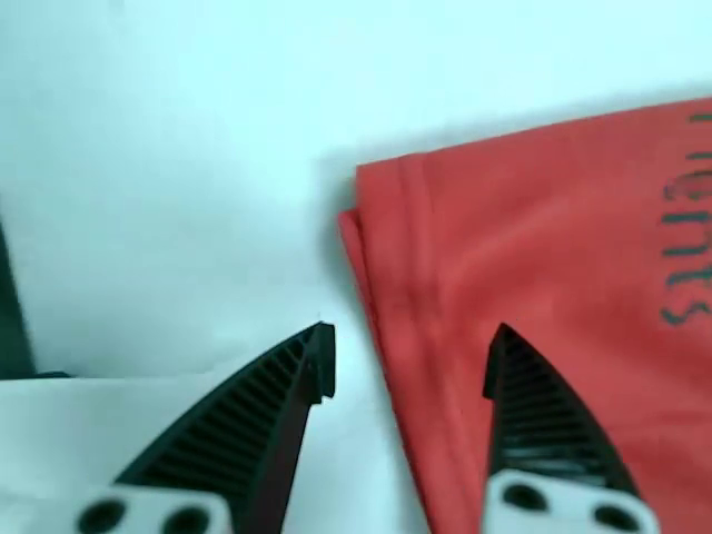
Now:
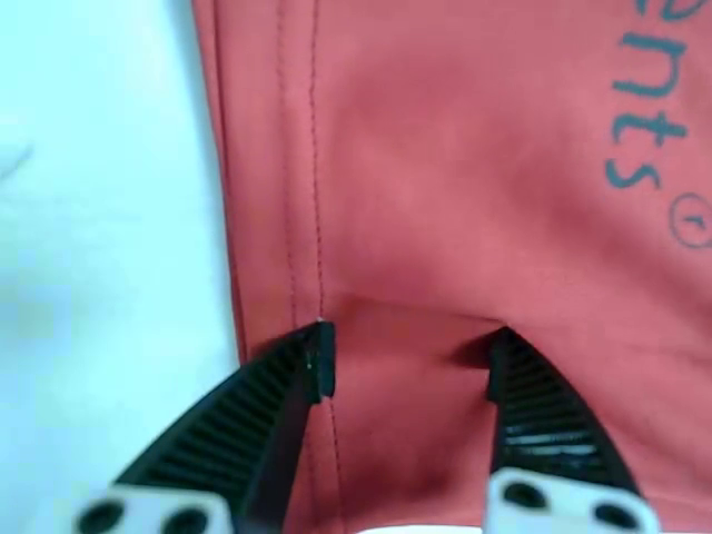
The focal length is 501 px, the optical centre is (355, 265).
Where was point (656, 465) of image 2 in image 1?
out of view
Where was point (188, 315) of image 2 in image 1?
[368, 466]
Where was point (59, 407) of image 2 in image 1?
out of view
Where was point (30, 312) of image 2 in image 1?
hidden
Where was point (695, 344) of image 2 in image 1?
out of view
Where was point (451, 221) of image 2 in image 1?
hidden
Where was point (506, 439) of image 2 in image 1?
on the gripper
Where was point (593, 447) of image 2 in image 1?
on the gripper
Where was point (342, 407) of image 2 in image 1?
hidden
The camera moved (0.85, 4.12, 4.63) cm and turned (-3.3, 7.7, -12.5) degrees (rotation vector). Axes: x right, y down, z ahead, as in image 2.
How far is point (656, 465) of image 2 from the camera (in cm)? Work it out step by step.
Same point in image 1: out of view, so can't triangulate
Depth ≈ 13.2 cm
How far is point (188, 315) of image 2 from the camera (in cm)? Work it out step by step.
Same point in image 1: (368, 466)
Lens distortion: small
Without the rotation = (368, 466) rotated by (3.3, -7.7, 12.5) degrees = (261, 426)
Parallax in y = 426 - 315 = 111 px
Pixels from centre = 426 - 265 = 161 px
Depth = (focal length × move down - pixels from centre × move ahead) / parallax = (501 × 4.12 - 161 × 4.63) / 111 = (2064.12 - 745.43) / 111 = 1318.69 / 111 = 11.9 cm
